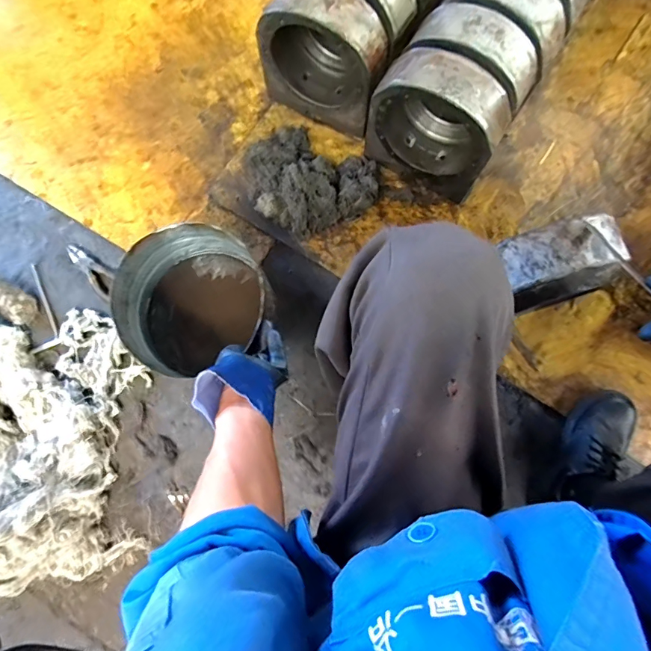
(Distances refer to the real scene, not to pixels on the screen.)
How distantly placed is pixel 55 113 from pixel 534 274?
3.392 feet

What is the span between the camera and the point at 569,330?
2.731 ft

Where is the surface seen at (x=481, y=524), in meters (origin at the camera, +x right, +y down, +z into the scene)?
(0.092, 0.117, 0.246)

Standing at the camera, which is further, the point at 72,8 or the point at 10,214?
the point at 72,8

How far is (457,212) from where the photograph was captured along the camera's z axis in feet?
2.864

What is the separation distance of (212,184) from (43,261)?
1.253ft

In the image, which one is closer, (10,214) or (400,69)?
(400,69)

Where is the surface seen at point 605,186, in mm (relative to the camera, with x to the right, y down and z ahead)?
(604, -300, 901)

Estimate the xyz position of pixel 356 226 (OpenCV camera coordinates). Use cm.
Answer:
(6.4, -20.7, 86.7)

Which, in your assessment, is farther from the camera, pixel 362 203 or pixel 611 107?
pixel 611 107

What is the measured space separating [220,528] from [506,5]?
857 mm

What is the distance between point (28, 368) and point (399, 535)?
2.695 ft

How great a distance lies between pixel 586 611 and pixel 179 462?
29.89 inches

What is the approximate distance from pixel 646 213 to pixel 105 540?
1.274m

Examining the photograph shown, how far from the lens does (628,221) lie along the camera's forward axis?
2.914 ft

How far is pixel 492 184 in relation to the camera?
891 millimetres

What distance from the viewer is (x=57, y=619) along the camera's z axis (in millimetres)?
771

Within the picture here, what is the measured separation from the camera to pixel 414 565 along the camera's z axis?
0.234m

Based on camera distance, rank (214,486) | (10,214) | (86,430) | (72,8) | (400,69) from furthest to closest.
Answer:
(72,8), (10,214), (86,430), (400,69), (214,486)

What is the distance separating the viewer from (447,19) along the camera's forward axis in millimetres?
674

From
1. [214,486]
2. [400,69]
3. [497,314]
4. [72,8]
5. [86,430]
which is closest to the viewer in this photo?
[497,314]

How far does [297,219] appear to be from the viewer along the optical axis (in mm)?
821

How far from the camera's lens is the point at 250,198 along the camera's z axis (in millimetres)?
859
